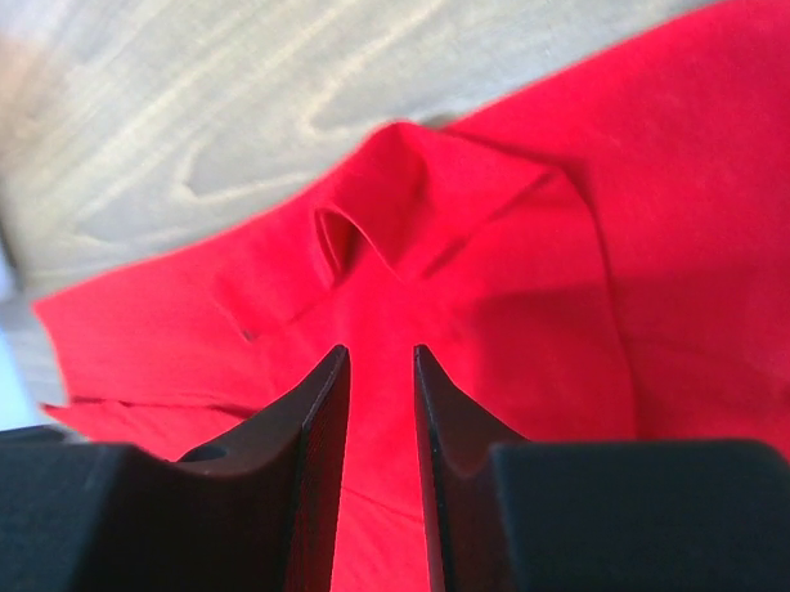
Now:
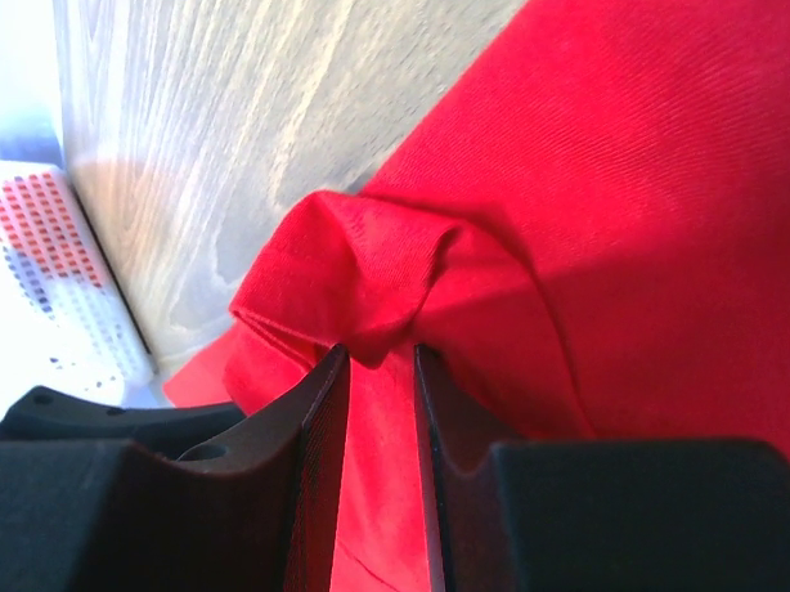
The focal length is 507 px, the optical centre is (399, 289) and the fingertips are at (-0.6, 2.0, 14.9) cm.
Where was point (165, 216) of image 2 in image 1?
[118, 115]
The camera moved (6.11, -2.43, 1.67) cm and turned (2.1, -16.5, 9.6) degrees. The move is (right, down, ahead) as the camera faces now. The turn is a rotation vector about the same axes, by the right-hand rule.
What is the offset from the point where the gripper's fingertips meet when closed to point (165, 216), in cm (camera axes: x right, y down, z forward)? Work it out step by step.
Same point in image 1: (118, 115)
Lens distortion: small
Without the rotation = (118, 115) rotated by (-2.1, 16.5, -9.6) degrees = (268, 185)
Shift in x = 268 - 165 = 103 px
Pixels from centre = 268 - 399 = -131 px
Depth = (focal length · move right - pixels from centre · move ahead) / shift = (507 · 6.11 - (-131) · 1.67) / 103 = (3097.77 - (-218.77)) / 103 = 3316.54 / 103 = 32.2 cm
Right of the camera ≈ -15.0 cm
Down from the camera ≈ -4.7 cm
From the fingertips = (right, down, depth) - fingertips = (-15.0, -4.7, 32.2) - (-0.6, 2.0, 14.9) = (-14.4, -6.7, 17.3) cm
Between the fingers? no
